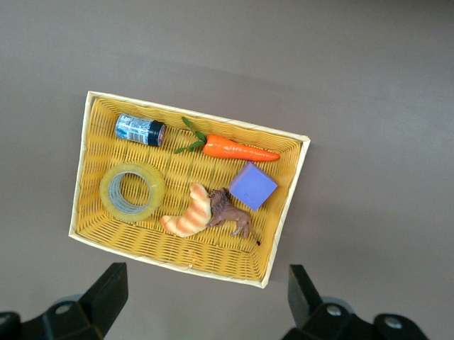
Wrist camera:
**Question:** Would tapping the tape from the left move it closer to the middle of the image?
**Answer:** yes

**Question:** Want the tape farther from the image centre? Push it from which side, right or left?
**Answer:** right

